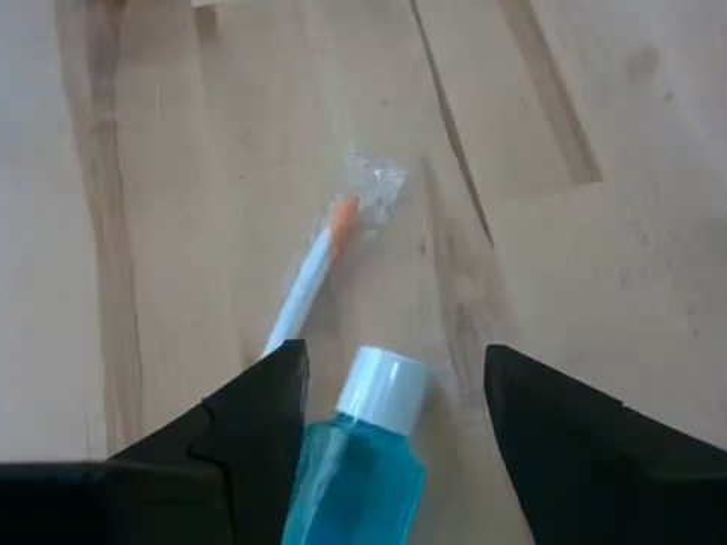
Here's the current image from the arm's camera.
Operator: Depth of the orange-tipped toothbrush at 305,280 from the viewer, in centimetres? Roughly is fine. Say it as you would aloud.
Robot: fifteen centimetres
Operator: Depth of point 187,512 from the viewer, in centimetres? Roughly is fine. Say it as you would aloud.
Robot: five centimetres
Operator: Depth of point 321,115 from the viewer, in centimetres? Roughly is fine. Say it as you would aloud.
Robot: eighteen centimetres
Operator: Depth of point 330,188 from the viewer, in centimetres? Roughly is fine. Say it as you would aloud.
Robot: seventeen centimetres
Operator: Depth of point 592,99 from the viewer, in centimetres? Roughly is fine. Say it as you would aloud.
Robot: eighteen centimetres
Operator: Depth of point 658,189 from the viewer, in centimetres? Roughly is fine. Say it as you would aloud.
Robot: seventeen centimetres
